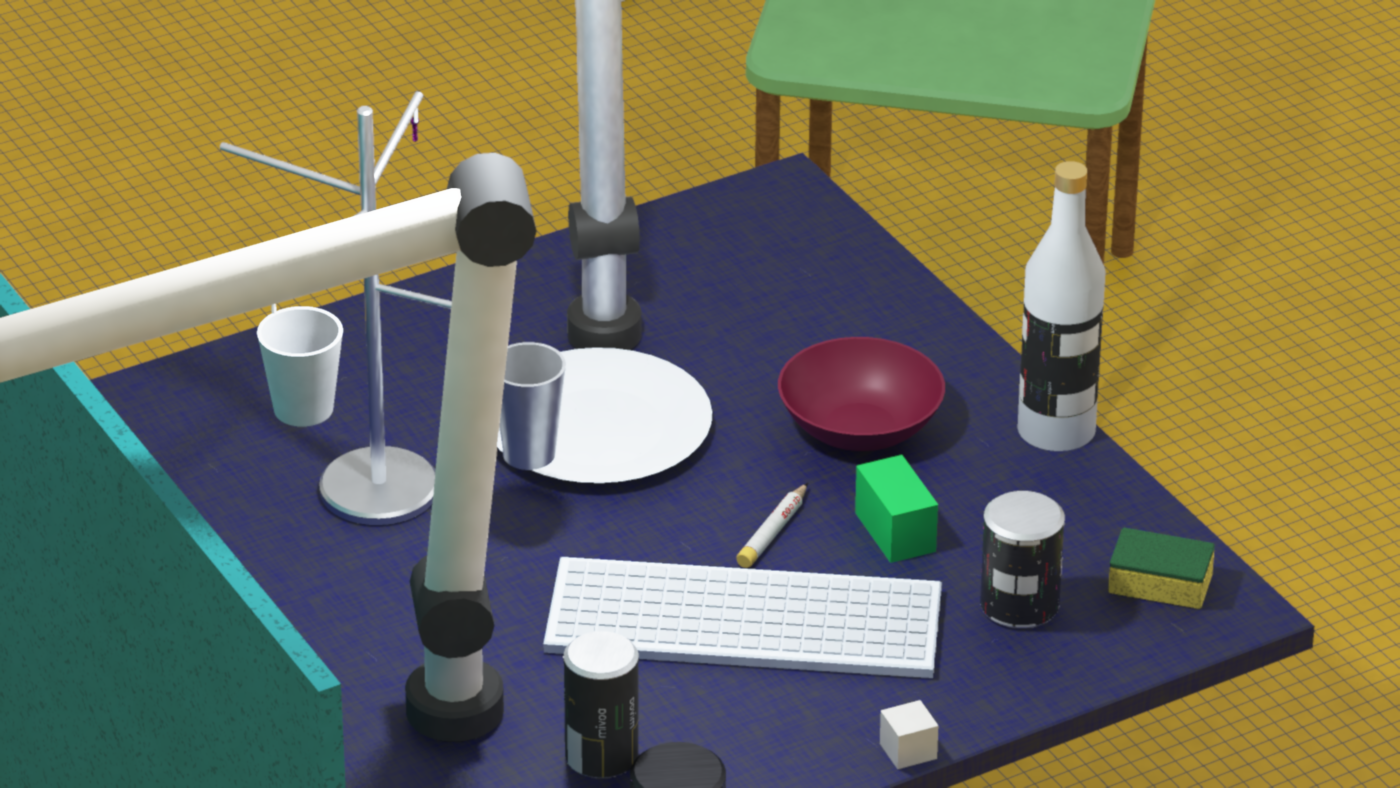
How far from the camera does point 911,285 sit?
5264 mm

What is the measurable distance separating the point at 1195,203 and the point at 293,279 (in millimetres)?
2334

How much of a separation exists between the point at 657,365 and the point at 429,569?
1.920 feet

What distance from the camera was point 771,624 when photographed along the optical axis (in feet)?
15.716

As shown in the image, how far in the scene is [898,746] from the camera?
463.4cm

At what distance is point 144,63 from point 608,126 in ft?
6.029

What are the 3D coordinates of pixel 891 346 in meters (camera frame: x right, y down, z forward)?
(0.188, -0.047, 5.097)

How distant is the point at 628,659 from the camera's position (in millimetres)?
4581

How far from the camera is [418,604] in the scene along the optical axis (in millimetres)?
4613

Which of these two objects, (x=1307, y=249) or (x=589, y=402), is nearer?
(x=589, y=402)

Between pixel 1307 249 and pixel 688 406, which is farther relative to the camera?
pixel 1307 249

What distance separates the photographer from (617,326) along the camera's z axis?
5143mm

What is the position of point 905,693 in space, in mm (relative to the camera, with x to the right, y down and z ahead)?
(187, 273, 4737)

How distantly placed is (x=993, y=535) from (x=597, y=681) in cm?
42.7

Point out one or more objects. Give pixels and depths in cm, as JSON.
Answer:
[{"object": "block", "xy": [908, 734], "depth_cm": 463.1}, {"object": "sponge", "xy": [1161, 568], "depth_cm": 482.9}]

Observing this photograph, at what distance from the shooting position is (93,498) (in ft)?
14.966

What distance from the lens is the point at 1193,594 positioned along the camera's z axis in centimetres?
482.9
